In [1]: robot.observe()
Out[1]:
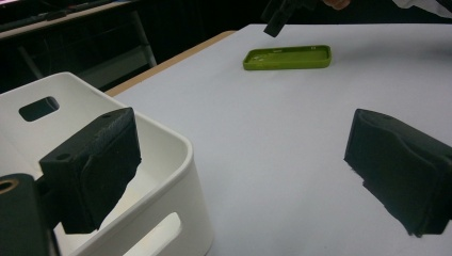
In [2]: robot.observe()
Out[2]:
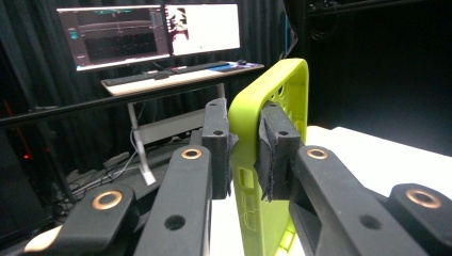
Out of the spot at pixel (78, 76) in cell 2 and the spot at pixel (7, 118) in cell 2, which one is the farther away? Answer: spot at pixel (78, 76) in cell 2
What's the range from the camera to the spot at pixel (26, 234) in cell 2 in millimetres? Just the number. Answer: 1220
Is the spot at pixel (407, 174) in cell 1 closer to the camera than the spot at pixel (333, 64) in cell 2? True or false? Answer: true
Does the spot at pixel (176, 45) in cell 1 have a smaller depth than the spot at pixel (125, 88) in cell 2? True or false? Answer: false
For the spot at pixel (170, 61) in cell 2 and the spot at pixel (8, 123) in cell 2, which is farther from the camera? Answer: spot at pixel (170, 61) in cell 2
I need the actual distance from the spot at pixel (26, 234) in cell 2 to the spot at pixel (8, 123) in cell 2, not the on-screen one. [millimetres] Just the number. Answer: 706
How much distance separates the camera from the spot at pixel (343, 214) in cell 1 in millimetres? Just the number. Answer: 184
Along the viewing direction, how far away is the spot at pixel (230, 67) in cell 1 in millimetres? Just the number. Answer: 459
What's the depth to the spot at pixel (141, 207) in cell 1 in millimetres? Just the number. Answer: 109
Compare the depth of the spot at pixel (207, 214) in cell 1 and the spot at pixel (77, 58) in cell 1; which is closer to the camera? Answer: spot at pixel (207, 214) in cell 1
